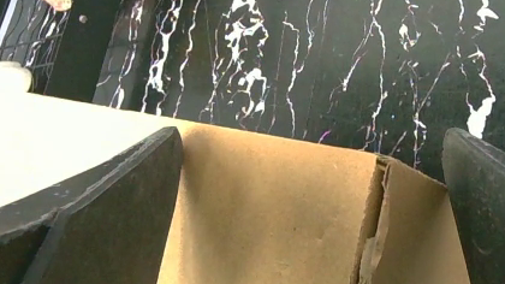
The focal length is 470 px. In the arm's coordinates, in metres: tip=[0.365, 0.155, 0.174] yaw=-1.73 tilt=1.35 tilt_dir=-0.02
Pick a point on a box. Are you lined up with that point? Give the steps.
Box: at (310, 250)
Where the gripper would land if it went straight down: (311, 139)
Offset right in the image ≈ 0.010 m
Offset up in the image ≈ -0.035 m
Image right, in the arm's axes = (cos(yaw), sin(yaw)) = (cos(-1.73), sin(-1.73)) = (-0.159, -0.987)
Image up, in the arm's axes = (-sin(yaw), cos(yaw)) = (0.987, -0.159)
Move = offset right * image right + offset up * image up = 0.010 * (-0.159, -0.987) + (-0.035) * (0.987, -0.159) = (-0.036, -0.004) m
Goal = tip + move = (0.365, 0.155) + (-0.036, -0.004) = (0.329, 0.151) m
Distance to move = sqrt((-0.036)^2 + (-0.004)^2) = 0.036 m
Lined up (within 0.02 m)? 0.036 >= 0.02, so no
